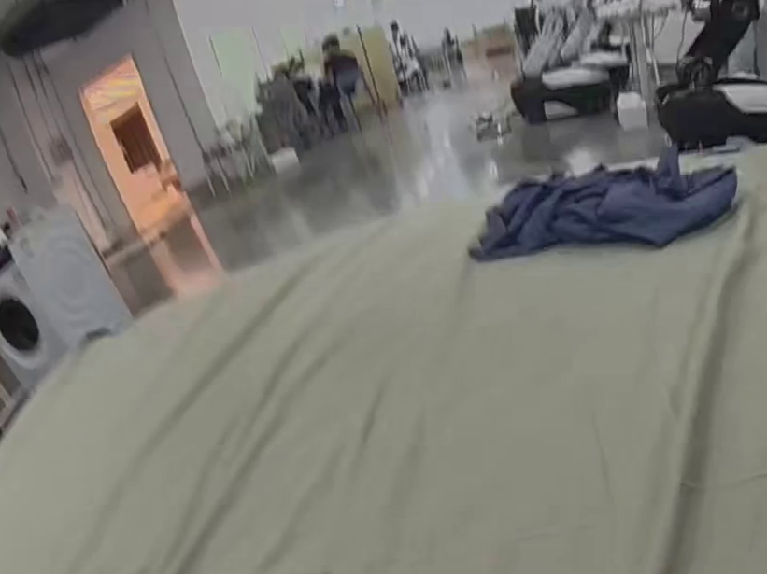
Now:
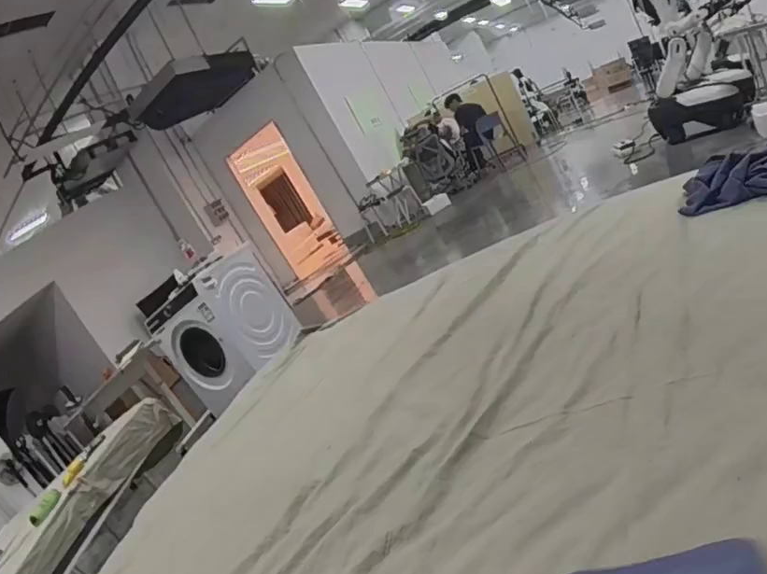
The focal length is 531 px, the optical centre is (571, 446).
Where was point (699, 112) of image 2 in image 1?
[563, 94]
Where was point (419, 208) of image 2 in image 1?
[265, 163]
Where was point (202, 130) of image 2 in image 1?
[59, 58]
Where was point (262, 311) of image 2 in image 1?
[79, 279]
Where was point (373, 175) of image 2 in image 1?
[223, 122]
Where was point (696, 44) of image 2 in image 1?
[576, 22]
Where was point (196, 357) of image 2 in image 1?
[12, 329]
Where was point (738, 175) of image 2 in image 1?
[544, 215]
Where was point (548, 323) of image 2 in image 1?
[282, 410]
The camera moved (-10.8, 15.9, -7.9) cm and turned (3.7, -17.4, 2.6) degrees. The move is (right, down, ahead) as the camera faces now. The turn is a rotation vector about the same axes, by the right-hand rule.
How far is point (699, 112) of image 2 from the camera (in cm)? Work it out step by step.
In image 1: (563, 94)
Lens distortion: too large to triangulate
Depth by eye ≈ 335.9 cm
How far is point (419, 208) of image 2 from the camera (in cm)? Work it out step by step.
In image 1: (265, 163)
Lens distortion: too large to triangulate
Depth by eye ≈ 617.9 cm
